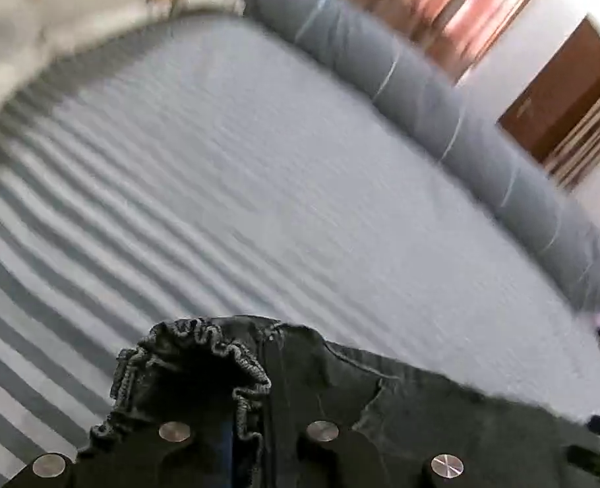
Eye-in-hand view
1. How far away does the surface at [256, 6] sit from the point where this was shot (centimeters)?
It's about 66.7 centimeters away.
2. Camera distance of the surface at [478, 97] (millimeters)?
3074 millimeters, roughly.
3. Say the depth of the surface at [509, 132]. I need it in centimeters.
Maybe 319.9 centimeters.
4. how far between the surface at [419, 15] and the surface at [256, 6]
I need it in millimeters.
Roughly 2657 millimeters in a straight line.
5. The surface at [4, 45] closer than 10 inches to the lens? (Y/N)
Y.
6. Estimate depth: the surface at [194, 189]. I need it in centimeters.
25.2 centimeters from the camera.
